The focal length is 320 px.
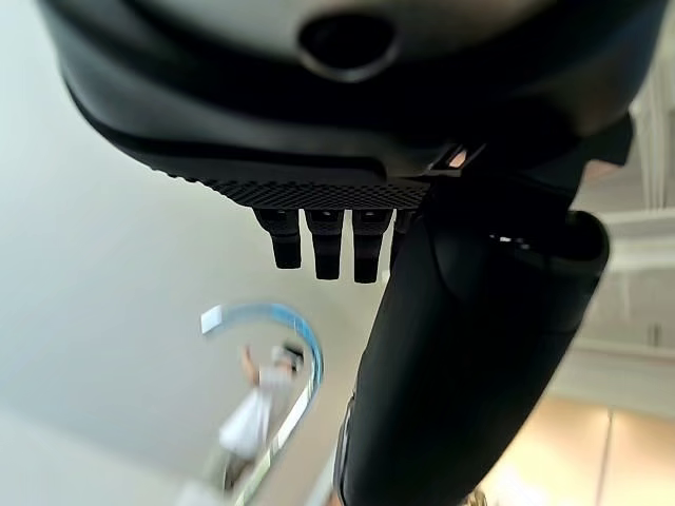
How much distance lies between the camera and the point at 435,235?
61mm

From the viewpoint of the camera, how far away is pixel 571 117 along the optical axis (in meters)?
0.051

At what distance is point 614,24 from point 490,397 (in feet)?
0.210

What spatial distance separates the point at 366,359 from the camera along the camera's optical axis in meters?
0.090

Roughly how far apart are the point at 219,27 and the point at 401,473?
9.8 centimetres

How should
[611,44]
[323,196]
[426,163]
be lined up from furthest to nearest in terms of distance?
[323,196] → [426,163] → [611,44]

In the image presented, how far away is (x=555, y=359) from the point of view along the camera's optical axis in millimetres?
60

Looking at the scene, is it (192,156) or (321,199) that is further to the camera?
(321,199)

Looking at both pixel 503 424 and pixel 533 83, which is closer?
pixel 533 83

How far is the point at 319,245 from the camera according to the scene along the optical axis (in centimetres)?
16.9

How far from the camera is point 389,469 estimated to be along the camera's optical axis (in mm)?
80

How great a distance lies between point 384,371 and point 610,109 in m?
0.065

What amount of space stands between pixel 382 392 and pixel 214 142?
65 mm

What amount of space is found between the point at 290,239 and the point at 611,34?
0.132 m

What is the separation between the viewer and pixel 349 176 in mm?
70

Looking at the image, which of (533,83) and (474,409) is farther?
(474,409)

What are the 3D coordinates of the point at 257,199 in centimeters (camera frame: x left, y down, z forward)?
(2.8, -1.9, 9.3)

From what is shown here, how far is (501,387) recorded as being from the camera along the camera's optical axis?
0.213 feet

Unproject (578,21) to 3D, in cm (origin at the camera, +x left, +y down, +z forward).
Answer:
(-2.8, -3.1, 4.0)

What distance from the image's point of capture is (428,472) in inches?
3.08

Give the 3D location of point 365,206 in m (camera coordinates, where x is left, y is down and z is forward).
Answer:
(-0.004, -0.018, 0.094)

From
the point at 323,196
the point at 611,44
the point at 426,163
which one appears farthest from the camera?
the point at 323,196

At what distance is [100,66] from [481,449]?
104 mm
